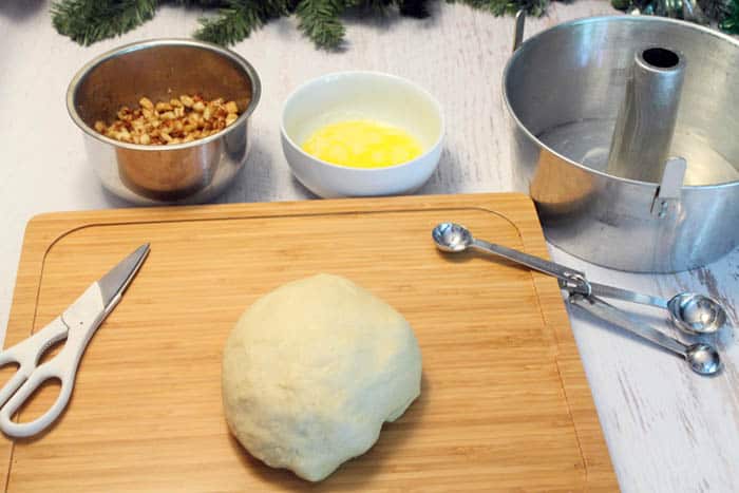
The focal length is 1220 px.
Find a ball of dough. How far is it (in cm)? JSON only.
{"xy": [317, 374], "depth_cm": 85.0}
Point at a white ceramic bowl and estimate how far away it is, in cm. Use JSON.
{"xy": [361, 106], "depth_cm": 113.3}
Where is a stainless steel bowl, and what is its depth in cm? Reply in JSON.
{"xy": [164, 83], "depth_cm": 111.6}
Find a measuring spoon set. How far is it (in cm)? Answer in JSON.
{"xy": [592, 301], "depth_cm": 98.3}
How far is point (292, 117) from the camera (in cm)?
109.5
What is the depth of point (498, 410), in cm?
89.7
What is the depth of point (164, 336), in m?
0.936
